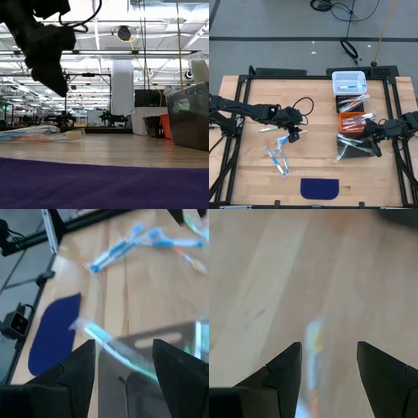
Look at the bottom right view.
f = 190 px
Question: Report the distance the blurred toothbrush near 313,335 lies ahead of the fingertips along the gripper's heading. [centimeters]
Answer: 9

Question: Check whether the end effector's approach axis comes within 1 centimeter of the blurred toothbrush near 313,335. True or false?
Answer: false

